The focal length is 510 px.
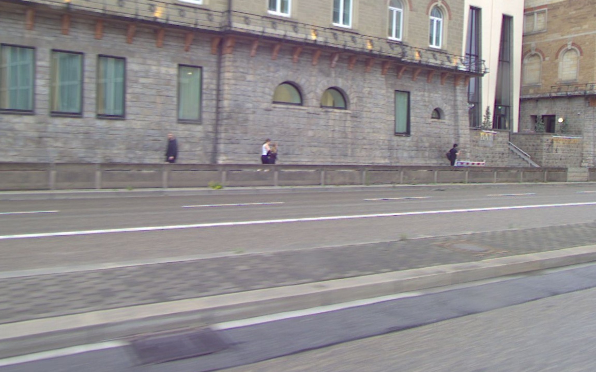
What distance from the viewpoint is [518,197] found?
57.1 ft

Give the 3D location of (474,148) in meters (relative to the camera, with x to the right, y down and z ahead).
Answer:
(10.91, -2.26, 32.14)

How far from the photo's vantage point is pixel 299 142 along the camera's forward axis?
2318 centimetres

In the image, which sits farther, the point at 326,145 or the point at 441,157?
the point at 441,157

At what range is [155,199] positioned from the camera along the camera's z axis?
1327 cm

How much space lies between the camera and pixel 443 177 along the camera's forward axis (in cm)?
2406

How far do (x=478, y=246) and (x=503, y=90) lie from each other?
133 ft

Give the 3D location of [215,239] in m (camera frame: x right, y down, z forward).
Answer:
(-1.27, 0.79, 7.76)

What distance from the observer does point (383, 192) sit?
59.2ft

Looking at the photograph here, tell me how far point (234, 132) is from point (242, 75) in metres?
2.38

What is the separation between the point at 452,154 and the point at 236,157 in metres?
13.2

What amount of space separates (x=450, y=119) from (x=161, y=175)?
19.0 metres

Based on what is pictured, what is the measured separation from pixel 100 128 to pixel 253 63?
6.96m

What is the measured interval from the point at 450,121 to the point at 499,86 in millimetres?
17288

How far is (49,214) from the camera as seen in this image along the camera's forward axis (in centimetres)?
977

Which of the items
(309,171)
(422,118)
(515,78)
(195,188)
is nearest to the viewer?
(195,188)

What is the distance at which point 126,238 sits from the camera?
757 centimetres

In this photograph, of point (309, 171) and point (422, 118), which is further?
point (422, 118)

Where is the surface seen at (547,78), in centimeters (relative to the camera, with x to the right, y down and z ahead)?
(1957, -822, 4084)

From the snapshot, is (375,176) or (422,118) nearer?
(375,176)

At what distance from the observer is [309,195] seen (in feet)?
50.6

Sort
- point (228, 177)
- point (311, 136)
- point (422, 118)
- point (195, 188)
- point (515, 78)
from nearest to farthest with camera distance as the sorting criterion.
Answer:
point (195, 188)
point (228, 177)
point (311, 136)
point (422, 118)
point (515, 78)

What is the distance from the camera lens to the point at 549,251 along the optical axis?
7.45 m
